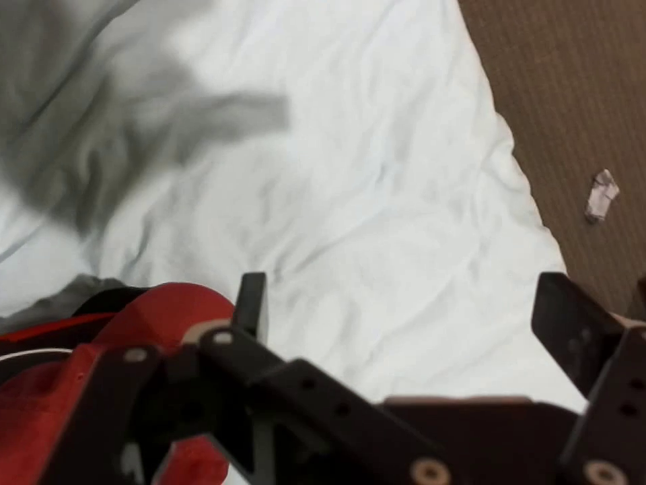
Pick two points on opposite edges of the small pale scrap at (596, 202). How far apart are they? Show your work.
Physical size ≈ 16.5 cm
Endpoints: (587, 220), (612, 175)
Size in the image = sqrt((612 - 587)^2 + (220 - 175)^2) = 51 px
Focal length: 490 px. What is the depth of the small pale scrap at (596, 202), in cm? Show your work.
Distance = focal length * physical size / size in the image = 490 * 16.5 / 51 = 158.5 cm
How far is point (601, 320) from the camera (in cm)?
12.7
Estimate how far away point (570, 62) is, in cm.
150.6
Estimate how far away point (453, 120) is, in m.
0.507
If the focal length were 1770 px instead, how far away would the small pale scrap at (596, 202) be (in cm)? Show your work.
Distance = focal length * physical size / size in the image = 1770 * 16.5 / 51 = 572.6 cm
